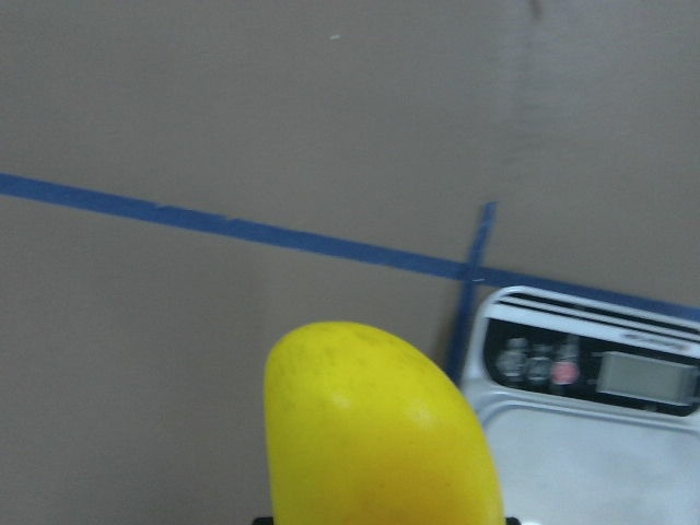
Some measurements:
The camera is separated from the scale located at (x=591, y=459) by 280 mm.
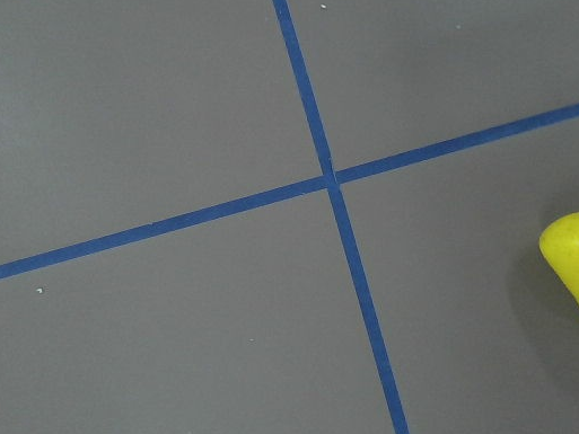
The camera is separated from the surface at (x=578, y=165) by 392 mm.
